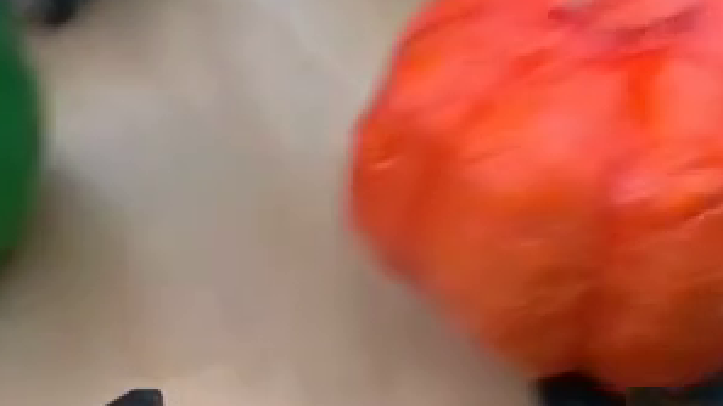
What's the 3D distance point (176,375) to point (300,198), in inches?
About 2 inches, straight-line.
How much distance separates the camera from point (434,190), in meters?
Roughly 0.12 meters from the viewpoint.
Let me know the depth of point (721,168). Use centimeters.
Looks like 11 centimeters.
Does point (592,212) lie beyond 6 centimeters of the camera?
Yes.
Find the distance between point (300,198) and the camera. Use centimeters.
Approximately 18 centimeters.
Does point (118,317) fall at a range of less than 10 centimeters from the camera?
No.
